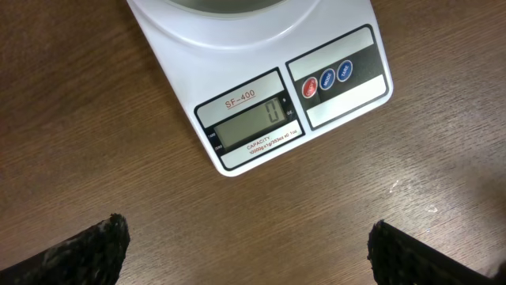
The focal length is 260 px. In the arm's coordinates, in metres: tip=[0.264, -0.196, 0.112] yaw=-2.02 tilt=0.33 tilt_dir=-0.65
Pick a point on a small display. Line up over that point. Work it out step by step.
Small display: at (264, 115)
Where the gripper would land: (242, 169)
Error right in the image ≈ 0.016 m
Error up in the image ≈ 0.041 m
Image right, in the arm's axes = (cos(yaw), sin(yaw)) = (cos(-2.02), sin(-2.02)) = (-0.434, -0.901)
Image up, in the arm's axes = (-sin(yaw), cos(yaw)) = (0.901, -0.434)
Move = error right × image right + error up × image up = 0.016 × (-0.434, -0.901) + 0.041 × (0.901, -0.434) = (0.030, -0.032) m
Target = tip + move = (0.264, -0.196) + (0.030, -0.032) = (0.294, -0.228) m
Distance to move = √(0.030² + (-0.032)²) = 0.044 m
Lined up to begin with (within 0.02 m)? 0.044 ≥ 0.02, so no
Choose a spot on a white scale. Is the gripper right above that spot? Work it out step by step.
White scale: at (277, 70)
Where the gripper would land: (242, 169)
Error right in the image ≈ 0.023 m
Error up in the image ≈ 0.073 m
Image right, in the arm's axes = (cos(yaw), sin(yaw)) = (cos(-2.02), sin(-2.02)) = (-0.434, -0.901)
Image up, in the arm's axes = (-sin(yaw), cos(yaw)) = (0.901, -0.434)
Move = error right × image right + error up × image up = 0.023 × (-0.434, -0.901) + 0.073 × (0.901, -0.434) = (0.056, -0.052) m
Target = tip + move = (0.264, -0.196) + (0.056, -0.052) = (0.320, -0.248) m
Distance to move = √(0.056² + (-0.052)²) = 0.076 m
Lined up (within 0.02 m)? 0.076 ≥ 0.02, so no
